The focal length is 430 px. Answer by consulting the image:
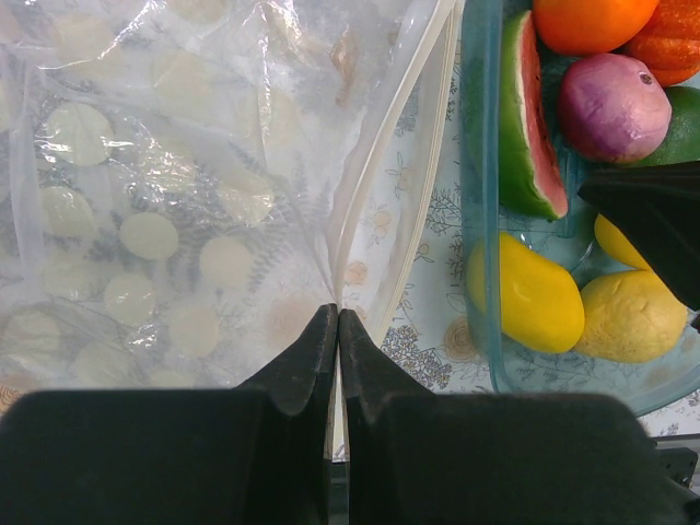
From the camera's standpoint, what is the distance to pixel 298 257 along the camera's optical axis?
298 millimetres

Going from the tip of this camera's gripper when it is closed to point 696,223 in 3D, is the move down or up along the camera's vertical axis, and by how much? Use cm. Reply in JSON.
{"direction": "up", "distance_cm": 3.7}

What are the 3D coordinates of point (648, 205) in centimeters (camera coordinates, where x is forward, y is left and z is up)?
(20.3, -14.7, 2.9)

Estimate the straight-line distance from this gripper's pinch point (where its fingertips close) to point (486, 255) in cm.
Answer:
13.9

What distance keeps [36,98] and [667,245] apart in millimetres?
337

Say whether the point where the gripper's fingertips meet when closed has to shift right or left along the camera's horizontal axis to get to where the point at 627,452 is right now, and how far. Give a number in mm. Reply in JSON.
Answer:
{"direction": "right", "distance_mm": 22}

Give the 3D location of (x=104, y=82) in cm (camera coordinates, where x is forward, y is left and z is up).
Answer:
(24.0, 13.4, 10.4)

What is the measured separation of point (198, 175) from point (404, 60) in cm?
15.5

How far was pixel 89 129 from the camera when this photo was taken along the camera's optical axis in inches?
9.54

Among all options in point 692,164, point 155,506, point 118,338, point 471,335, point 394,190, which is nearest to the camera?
point 155,506

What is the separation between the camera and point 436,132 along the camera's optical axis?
0.989ft

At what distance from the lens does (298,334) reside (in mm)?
310

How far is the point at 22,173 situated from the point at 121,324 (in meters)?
0.102

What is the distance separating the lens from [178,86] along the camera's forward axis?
0.252 meters

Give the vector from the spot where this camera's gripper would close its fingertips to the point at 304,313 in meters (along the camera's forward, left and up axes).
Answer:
(0.159, 0.025, -0.016)

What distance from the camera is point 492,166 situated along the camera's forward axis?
242 mm

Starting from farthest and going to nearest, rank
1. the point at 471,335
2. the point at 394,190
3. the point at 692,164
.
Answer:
the point at 471,335, the point at 394,190, the point at 692,164

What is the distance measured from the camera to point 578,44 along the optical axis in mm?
285

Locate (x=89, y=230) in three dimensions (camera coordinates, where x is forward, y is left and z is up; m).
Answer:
(0.253, 0.150, 0.022)

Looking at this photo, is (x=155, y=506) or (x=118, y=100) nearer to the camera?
(x=155, y=506)

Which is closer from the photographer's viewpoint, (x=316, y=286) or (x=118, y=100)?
(x=118, y=100)

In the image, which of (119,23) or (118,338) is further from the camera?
(118,338)

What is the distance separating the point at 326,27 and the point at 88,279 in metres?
0.216

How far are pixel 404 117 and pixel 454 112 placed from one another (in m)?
0.042

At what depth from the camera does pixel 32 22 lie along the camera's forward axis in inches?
8.82

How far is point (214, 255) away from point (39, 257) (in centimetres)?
9.9

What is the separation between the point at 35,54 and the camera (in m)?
0.227
